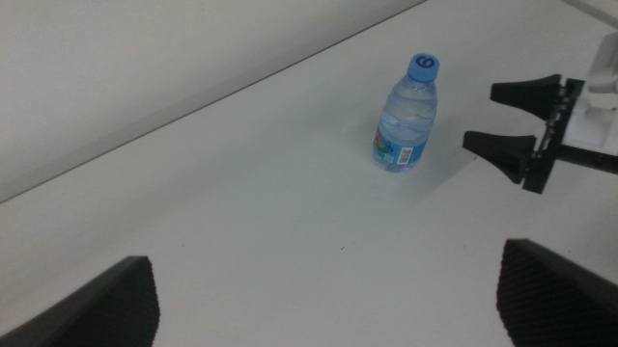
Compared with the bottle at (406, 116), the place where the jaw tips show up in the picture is lower.
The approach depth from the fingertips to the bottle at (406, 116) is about 0.389 meters.
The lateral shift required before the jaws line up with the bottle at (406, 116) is 0.108 meters right.
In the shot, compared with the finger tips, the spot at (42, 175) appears higher.
